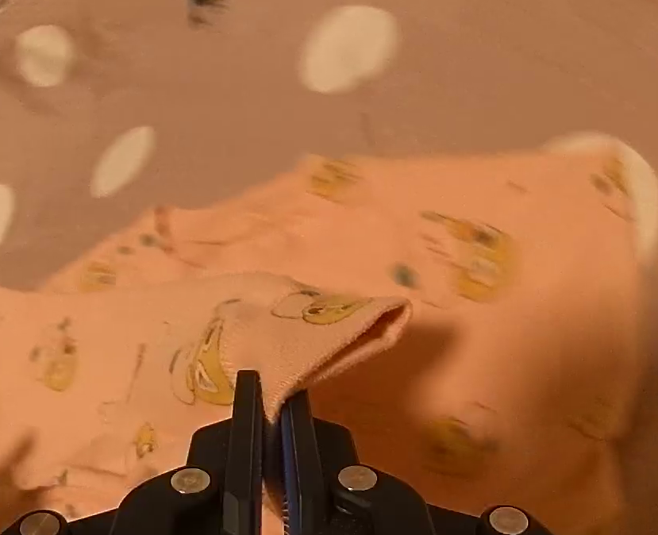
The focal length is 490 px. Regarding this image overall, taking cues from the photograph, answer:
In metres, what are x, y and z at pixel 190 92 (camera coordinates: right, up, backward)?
(-0.104, 0.136, -0.350)

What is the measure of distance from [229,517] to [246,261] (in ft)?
0.575

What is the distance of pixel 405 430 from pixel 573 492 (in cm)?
6.2

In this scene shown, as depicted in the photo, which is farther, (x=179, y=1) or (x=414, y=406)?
(x=179, y=1)

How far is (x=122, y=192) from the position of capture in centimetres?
34.2

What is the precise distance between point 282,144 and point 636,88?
198mm

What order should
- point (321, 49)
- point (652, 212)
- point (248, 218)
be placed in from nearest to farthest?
1. point (652, 212)
2. point (248, 218)
3. point (321, 49)

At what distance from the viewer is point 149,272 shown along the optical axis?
0.887 ft

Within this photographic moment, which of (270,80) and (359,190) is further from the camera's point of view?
(270,80)

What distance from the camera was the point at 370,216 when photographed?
21.5 cm

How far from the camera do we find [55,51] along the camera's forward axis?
39.5 cm

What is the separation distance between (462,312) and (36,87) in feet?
1.519

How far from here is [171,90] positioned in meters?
0.363

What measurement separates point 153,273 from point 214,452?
197mm

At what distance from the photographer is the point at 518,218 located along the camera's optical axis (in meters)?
0.183

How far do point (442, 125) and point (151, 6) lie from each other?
31.5 centimetres

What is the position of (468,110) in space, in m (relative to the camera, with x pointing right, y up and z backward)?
(0.070, 0.076, -0.226)

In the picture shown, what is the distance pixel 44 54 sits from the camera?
15.56 inches

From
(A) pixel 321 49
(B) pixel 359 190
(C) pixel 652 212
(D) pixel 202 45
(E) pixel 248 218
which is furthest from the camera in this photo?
(D) pixel 202 45

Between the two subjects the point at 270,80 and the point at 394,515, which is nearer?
the point at 394,515

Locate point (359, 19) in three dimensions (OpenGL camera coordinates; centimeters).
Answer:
(2.3, 15.9, -28.6)

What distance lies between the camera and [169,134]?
344mm

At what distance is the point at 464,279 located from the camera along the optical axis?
180 mm
